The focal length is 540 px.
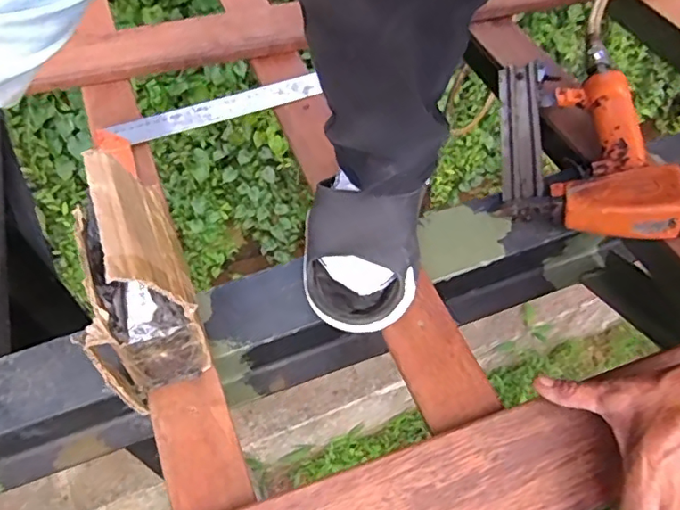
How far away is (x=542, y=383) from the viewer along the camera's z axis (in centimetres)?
43.2

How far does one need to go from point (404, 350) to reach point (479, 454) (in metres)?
0.109

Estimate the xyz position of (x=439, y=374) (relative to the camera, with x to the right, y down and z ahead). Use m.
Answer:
(0.086, 0.104, 0.481)

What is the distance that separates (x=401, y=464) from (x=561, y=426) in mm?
129

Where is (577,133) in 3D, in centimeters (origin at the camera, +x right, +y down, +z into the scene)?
(27.1, -14.0, 64.7)

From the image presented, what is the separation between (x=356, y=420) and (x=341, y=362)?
82.90 inches

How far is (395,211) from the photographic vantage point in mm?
505

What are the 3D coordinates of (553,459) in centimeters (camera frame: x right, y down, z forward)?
(15.8, 15.3, 42.1)

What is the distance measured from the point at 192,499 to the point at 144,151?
39.9 centimetres

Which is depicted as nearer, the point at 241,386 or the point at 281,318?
the point at 281,318

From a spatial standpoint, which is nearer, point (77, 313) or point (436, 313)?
point (436, 313)

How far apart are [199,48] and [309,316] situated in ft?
1.365

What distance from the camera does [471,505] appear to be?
1.322 feet

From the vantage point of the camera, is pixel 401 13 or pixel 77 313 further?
pixel 77 313

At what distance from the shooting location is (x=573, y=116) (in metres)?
0.645

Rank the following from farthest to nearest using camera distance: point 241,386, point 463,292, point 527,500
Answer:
point 463,292 > point 241,386 > point 527,500

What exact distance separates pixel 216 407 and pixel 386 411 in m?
2.362

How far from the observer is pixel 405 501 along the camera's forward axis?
403 millimetres

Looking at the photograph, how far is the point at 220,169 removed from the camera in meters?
2.594

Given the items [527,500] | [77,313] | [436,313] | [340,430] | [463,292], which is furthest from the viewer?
[340,430]

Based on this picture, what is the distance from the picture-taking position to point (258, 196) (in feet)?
9.227

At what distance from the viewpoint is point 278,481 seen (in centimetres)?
272.2

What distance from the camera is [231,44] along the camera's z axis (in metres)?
0.717
